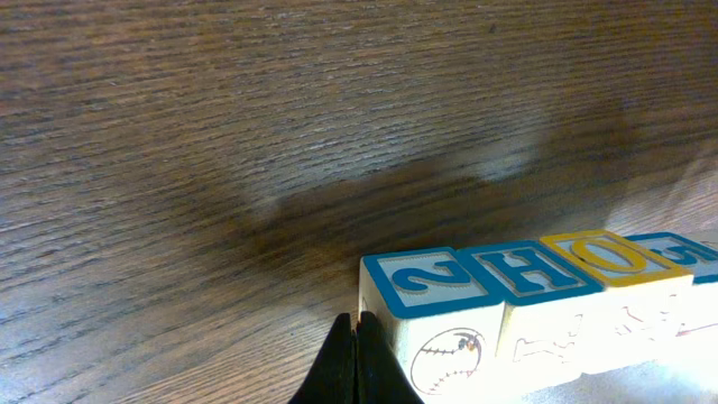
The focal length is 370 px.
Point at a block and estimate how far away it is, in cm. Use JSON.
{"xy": [632, 324], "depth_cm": 10.2}
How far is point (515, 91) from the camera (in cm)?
11.4
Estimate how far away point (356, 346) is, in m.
0.08
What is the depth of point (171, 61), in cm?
7.2
